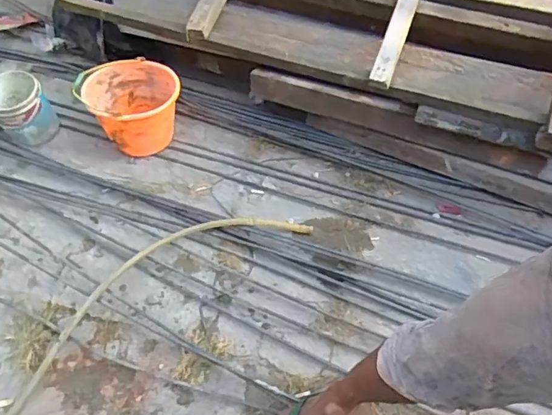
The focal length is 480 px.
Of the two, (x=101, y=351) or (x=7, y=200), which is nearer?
(x=101, y=351)

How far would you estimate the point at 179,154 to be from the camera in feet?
5.749

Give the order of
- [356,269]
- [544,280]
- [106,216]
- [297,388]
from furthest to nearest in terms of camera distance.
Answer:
[106,216]
[356,269]
[297,388]
[544,280]

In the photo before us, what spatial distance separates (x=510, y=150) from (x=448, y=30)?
426mm

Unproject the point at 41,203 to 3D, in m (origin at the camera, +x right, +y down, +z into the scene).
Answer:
(-0.797, -0.014, 1.654)

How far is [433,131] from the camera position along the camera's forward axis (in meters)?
1.549

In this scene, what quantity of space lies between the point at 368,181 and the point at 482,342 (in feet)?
3.313

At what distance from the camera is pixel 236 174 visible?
5.509 feet

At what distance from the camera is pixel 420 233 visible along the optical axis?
1.510 meters

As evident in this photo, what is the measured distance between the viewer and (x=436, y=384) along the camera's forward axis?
28.71 inches

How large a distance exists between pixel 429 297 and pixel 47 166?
1.386 meters

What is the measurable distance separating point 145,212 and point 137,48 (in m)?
0.828

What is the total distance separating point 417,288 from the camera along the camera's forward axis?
4.543 ft

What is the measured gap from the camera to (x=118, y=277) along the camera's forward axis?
1.375 meters

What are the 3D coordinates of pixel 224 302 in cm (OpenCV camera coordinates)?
(-14.6, 26.9, 138.0)

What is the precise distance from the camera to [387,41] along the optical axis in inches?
56.39

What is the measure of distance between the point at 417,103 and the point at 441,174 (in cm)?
29.9

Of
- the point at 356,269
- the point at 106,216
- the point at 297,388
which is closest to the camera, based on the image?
the point at 297,388

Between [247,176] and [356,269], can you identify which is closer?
[356,269]

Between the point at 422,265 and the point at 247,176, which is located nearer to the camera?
the point at 422,265

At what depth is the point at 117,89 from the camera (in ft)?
5.814

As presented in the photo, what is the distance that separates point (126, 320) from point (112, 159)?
2.245 ft

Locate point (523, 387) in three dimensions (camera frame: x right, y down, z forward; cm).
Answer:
(32.8, 23.8, 63.7)
